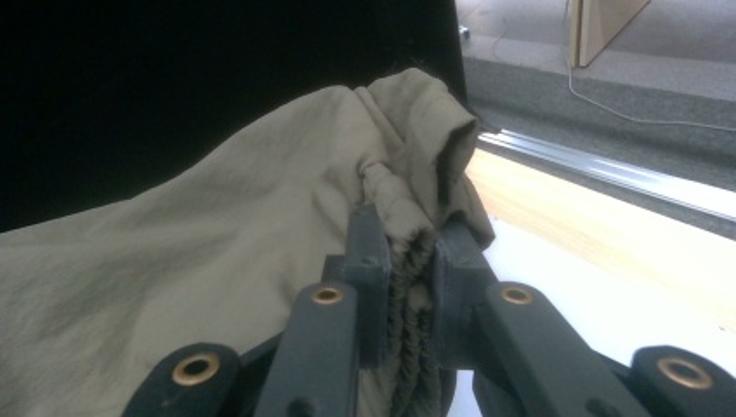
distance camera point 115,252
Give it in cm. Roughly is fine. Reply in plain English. Along the camera's viewing axis, point 115,252 is 20 cm out.
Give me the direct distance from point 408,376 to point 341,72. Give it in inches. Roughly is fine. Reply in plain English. The real-world distance between point 408,376 and point 341,72 is approximately 55 in.
